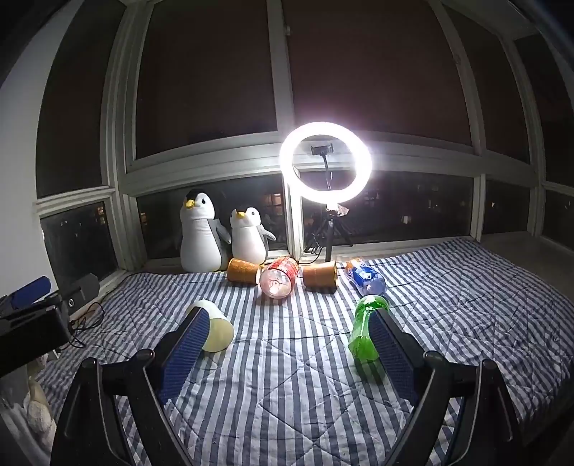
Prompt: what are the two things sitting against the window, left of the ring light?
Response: penguin plush toys

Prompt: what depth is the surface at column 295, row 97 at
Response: Roughly 26.0 in from the viewpoint.

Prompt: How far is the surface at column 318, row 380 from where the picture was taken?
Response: It's about 11.7 in away.

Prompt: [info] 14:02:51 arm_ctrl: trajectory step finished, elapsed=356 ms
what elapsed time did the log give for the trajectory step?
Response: 356 ms

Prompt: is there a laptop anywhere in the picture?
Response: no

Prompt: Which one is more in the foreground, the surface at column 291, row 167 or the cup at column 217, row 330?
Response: The cup at column 217, row 330, by the look of it.

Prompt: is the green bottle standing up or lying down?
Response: lying down

